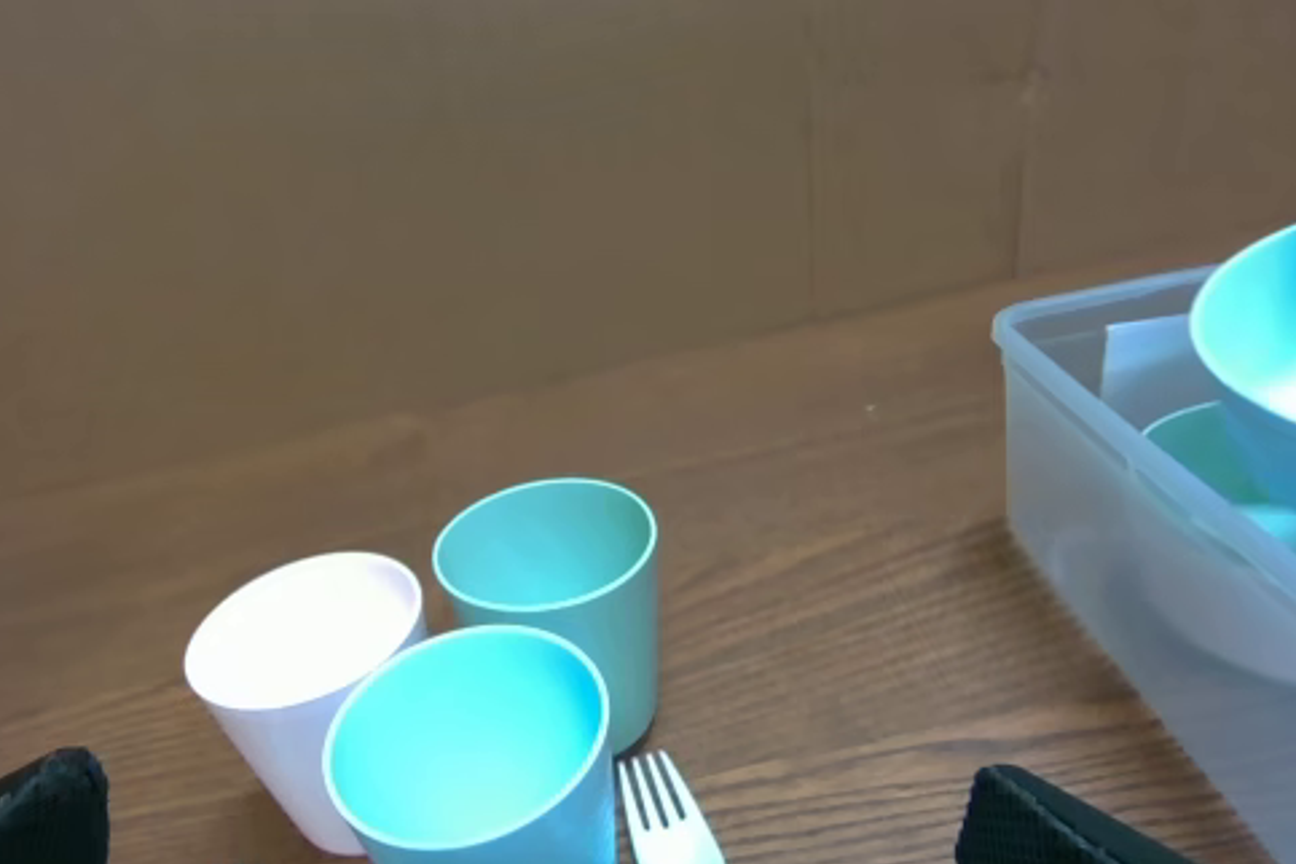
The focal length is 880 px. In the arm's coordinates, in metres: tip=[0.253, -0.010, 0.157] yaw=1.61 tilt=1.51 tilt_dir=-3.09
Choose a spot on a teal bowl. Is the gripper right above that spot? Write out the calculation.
Teal bowl: pixel (1294, 317)
Spot straight below the gripper: below the picture
Offset right in the picture ≈ 0.249 m
Offset up in the picture ≈ 0.217 m
Picture right, in the arm's axes = (cos(yaw), sin(yaw)) = (cos(1.61), sin(1.61)) = (-0.039, 0.999)
Picture up, in the arm's axes = (-sin(yaw), cos(yaw)) = (-0.999, -0.039)
Move = offset right × picture right + offset up × picture up = 0.249 × (-0.039, 0.999) + 0.217 × (-0.999, -0.039) = (-0.226, 0.240) m
Goal = tip + move = (0.253, -0.010) + (-0.226, 0.240) = (0.027, 0.230) m
Distance to move = √((-0.226)² + 0.240²) = 0.330 m
Lined up (within 0.02 m)? 0.330 ≥ 0.02, so no
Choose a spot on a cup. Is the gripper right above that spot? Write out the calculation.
Cup: pixel (299, 634)
Spot straight below the gripper: below the picture
Offset right in the picture ≈ -0.103 m
Offset up in the picture ≈ 0.170 m
Picture right, in the arm's axes = (cos(yaw), sin(yaw)) = (cos(1.61), sin(1.61)) = (-0.039, 0.999)
Picture up, in the arm's axes = (-sin(yaw), cos(yaw)) = (-0.999, -0.039)
Move = offset right × picture right + offset up × picture up = -0.103 × (-0.039, 0.999) + 0.170 × (-0.999, -0.039) = (-0.166, -0.110) m
Goal = tip + move = (0.253, -0.010) + (-0.166, -0.110) = (0.087, -0.120) m
Distance to move = √((-0.166)² + (-0.110)²) = 0.199 m
Lined up (within 0.02 m)? 0.199 ≥ 0.02, so no
